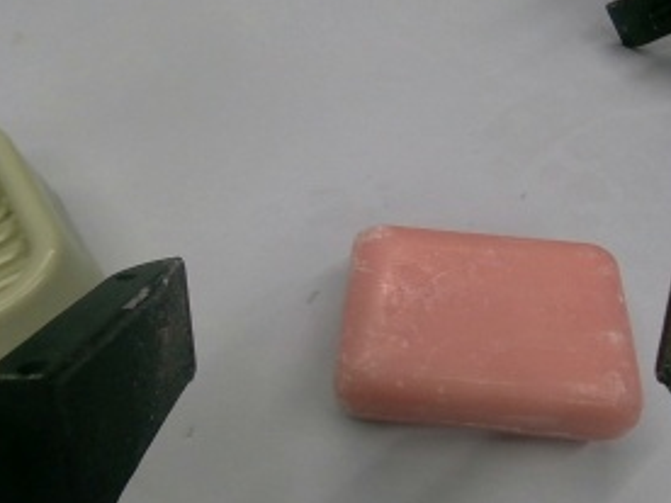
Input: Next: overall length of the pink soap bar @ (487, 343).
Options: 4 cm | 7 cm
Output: 7 cm
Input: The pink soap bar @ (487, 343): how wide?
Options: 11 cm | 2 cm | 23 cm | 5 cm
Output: 5 cm
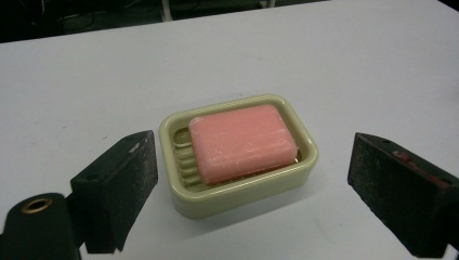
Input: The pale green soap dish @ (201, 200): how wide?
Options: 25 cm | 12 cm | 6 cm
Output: 12 cm
